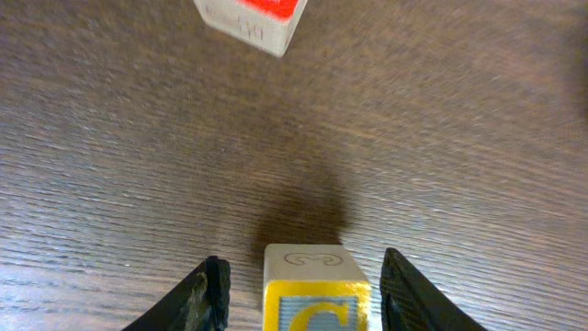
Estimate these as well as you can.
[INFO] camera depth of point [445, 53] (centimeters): 11
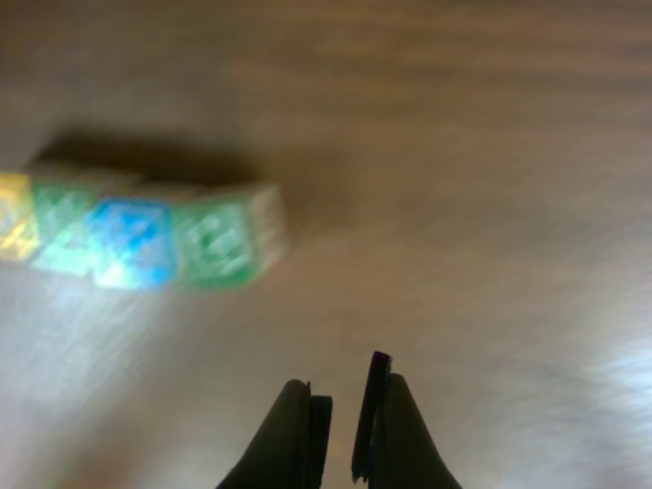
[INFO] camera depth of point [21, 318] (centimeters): 23
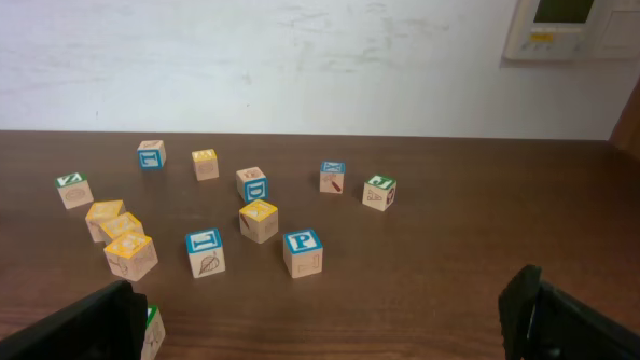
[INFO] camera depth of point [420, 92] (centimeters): 60
